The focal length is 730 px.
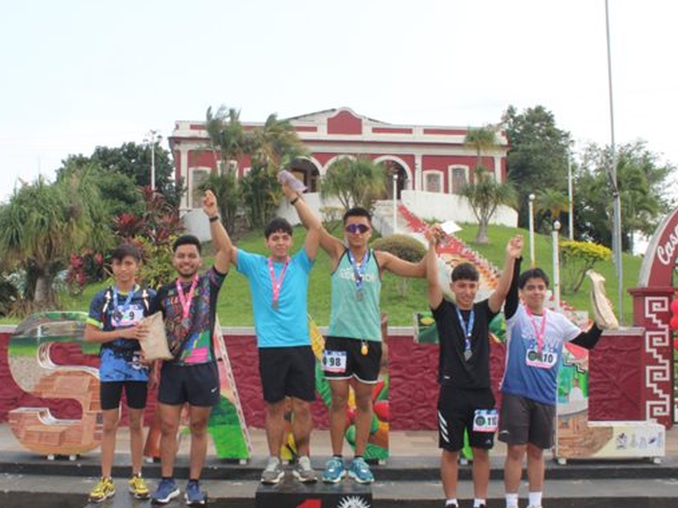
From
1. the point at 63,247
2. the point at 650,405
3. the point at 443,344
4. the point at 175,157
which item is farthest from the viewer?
the point at 175,157

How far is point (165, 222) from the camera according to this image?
657 inches

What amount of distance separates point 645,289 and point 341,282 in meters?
5.67

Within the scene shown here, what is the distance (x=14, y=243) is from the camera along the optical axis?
13558 mm

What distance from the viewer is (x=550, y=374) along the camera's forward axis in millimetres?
4732

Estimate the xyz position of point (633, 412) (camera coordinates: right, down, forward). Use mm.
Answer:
(3564, 1932, 9173)

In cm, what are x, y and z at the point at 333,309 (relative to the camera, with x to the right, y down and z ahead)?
(-4, 36, 480)

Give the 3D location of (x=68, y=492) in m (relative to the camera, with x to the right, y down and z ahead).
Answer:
(-2.02, 1.79, 5.30)

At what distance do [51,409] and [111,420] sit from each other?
16.1 ft

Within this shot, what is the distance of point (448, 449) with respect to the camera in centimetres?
454

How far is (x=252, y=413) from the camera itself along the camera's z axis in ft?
29.5

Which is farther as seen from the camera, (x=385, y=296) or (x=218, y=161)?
(x=218, y=161)

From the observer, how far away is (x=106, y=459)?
471cm

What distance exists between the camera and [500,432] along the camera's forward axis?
4.62m

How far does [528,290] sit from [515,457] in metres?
1.07

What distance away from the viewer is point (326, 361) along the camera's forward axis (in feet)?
15.5

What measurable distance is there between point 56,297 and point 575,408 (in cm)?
1094

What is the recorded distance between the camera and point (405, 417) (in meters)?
9.03

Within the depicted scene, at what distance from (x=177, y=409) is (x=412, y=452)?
3586mm

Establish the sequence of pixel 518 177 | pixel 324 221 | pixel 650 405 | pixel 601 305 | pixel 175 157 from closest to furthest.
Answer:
1. pixel 601 305
2. pixel 650 405
3. pixel 324 221
4. pixel 175 157
5. pixel 518 177

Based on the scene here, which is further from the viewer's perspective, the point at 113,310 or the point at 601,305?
the point at 601,305

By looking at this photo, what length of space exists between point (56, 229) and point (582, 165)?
4311 cm

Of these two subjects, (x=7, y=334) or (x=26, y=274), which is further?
(x=26, y=274)
